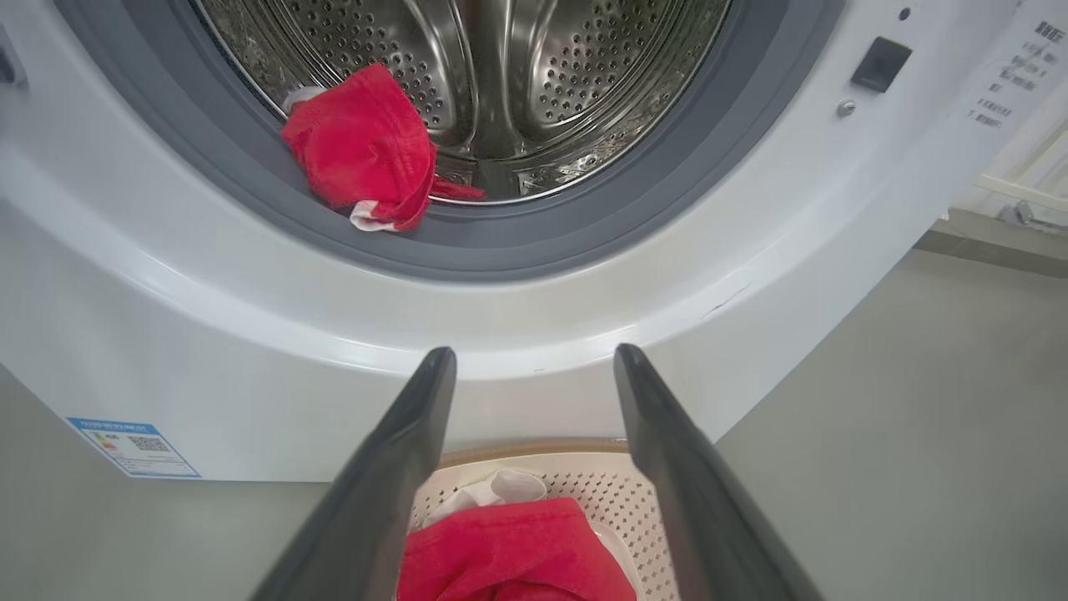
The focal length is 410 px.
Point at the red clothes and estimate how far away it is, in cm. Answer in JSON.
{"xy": [363, 145], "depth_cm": 23.0}
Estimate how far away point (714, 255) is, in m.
0.263
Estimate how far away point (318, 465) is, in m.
0.395
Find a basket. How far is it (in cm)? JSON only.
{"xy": [600, 492], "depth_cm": 42.6}
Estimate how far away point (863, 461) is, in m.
0.574
